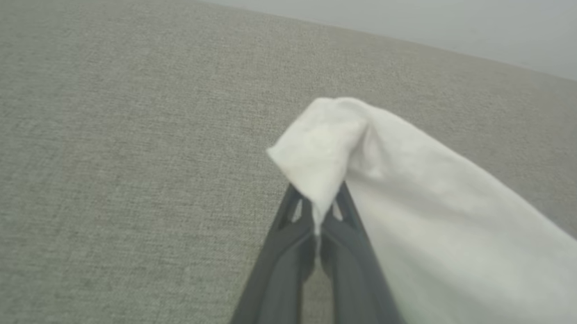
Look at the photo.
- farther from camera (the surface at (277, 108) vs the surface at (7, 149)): the surface at (277, 108)
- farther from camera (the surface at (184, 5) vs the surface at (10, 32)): the surface at (184, 5)
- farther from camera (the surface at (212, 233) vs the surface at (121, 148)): the surface at (121, 148)
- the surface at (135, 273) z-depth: 149 mm
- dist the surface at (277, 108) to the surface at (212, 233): 103 mm
